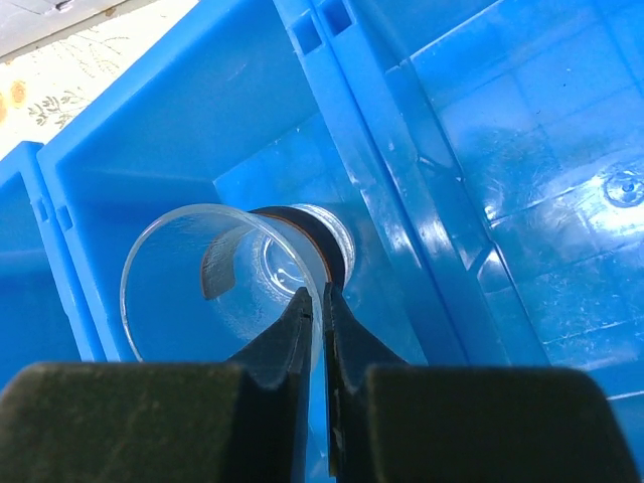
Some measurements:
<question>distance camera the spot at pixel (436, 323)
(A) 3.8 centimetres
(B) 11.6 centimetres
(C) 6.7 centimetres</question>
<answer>B</answer>
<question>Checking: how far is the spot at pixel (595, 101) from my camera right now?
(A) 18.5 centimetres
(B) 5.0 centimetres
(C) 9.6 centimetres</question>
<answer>A</answer>
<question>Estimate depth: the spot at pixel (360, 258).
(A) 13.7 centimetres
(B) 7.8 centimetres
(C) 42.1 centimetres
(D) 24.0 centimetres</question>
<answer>D</answer>
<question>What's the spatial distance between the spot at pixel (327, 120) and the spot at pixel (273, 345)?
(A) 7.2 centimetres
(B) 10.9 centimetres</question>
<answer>A</answer>
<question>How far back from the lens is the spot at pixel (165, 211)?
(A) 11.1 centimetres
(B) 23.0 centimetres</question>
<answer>B</answer>
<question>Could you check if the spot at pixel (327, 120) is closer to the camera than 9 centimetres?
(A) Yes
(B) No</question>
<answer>B</answer>
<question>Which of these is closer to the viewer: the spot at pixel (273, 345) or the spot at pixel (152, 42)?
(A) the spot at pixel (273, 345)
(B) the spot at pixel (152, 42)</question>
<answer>A</answer>
